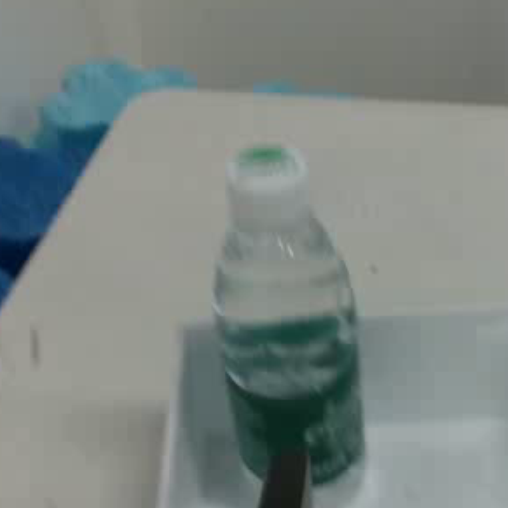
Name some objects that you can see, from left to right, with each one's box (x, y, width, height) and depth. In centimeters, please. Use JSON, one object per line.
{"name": "blue foam mat", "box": [37, 59, 159, 91], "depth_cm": 91.5}
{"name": "plastic water bottle", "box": [215, 145, 148, 339], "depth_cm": 41.5}

